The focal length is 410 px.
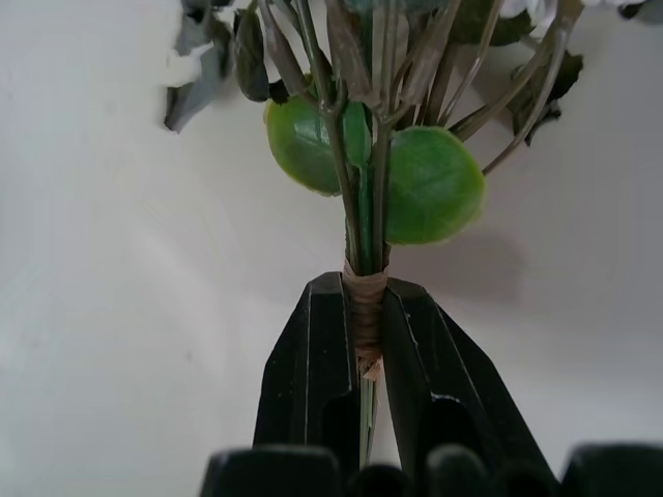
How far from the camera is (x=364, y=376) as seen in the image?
0.314 ft

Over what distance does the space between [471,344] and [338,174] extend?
41 millimetres

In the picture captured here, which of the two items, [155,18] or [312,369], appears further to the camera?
[155,18]

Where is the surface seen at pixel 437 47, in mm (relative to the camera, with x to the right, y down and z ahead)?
(20, -37, 74)

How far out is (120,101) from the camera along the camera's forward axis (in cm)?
13.0

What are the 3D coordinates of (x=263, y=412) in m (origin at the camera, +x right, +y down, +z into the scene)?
(-0.010, 0.025, 0.062)

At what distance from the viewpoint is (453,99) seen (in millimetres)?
92

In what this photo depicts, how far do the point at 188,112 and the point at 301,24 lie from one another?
5.6cm

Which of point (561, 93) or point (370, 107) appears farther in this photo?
point (561, 93)

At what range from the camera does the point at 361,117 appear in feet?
0.252

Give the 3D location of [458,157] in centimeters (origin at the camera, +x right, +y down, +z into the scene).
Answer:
(2.5, -1.7, 7.8)

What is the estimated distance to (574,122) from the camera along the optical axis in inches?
3.81

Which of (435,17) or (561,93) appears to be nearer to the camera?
(435,17)

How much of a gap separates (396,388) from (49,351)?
0.513 ft

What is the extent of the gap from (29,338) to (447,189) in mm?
179

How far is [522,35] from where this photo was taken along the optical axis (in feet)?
0.291

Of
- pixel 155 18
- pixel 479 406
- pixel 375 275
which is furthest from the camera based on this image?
pixel 155 18

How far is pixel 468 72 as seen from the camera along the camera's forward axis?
9.1 centimetres

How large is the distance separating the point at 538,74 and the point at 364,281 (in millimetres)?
61

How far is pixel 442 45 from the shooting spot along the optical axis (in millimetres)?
75

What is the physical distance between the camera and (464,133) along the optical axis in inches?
3.60

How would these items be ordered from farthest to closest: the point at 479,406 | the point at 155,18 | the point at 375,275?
the point at 155,18, the point at 375,275, the point at 479,406

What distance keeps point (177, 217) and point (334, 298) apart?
73mm
